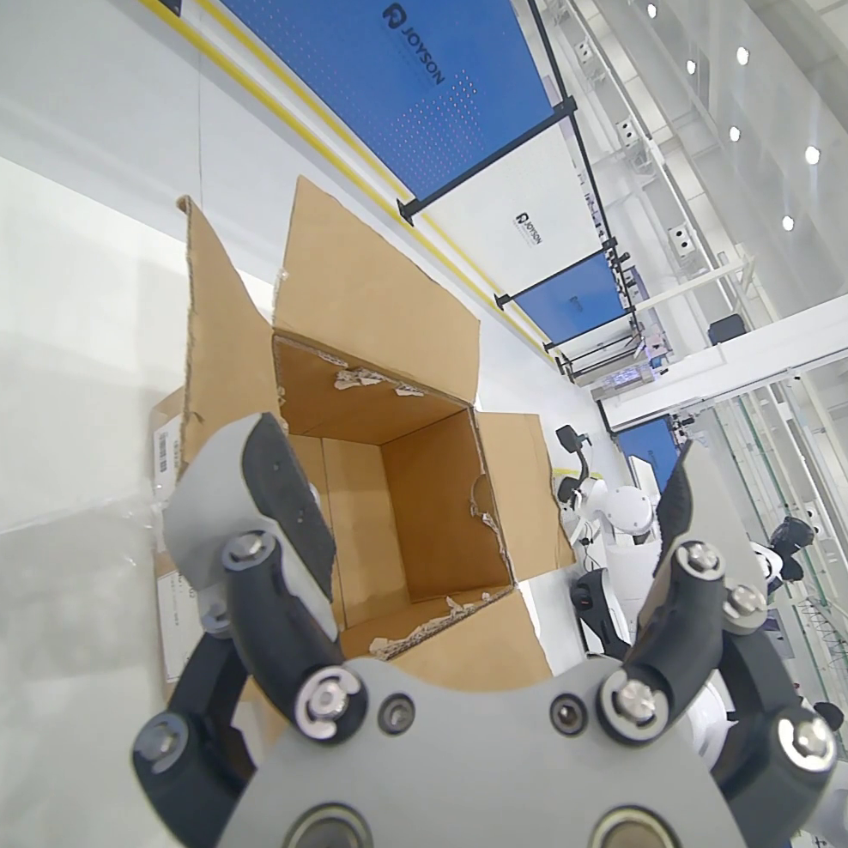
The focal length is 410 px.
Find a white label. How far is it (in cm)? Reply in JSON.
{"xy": [167, 439], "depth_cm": 34.2}
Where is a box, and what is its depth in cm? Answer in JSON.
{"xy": [438, 505], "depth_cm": 55.0}
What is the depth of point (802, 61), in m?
5.287
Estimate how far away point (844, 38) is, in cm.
467.6
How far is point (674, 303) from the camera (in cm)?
660.8
